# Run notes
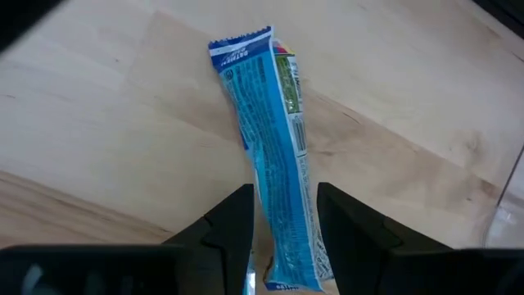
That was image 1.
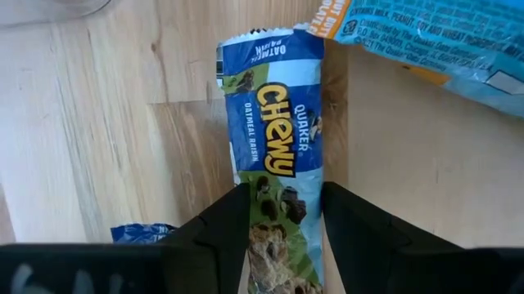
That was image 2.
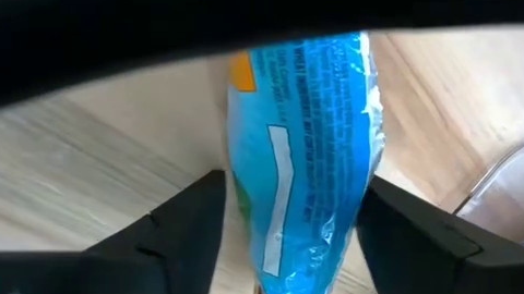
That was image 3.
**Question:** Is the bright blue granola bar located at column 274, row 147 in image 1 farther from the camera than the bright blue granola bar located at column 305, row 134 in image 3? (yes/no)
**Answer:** Yes

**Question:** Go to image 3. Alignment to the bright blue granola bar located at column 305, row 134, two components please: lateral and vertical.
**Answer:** Right by 0.0 cm, up by 2.7 cm

